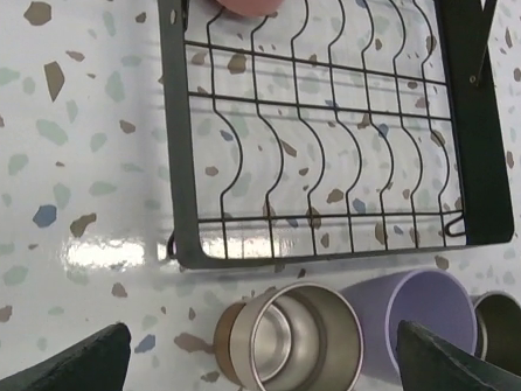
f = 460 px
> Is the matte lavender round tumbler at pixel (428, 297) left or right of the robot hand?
right
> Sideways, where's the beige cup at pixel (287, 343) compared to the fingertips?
right: 8 millimetres
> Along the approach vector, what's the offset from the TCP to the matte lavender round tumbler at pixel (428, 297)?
approximately 108 millimetres
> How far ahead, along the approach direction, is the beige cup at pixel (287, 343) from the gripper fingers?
approximately 89 millimetres
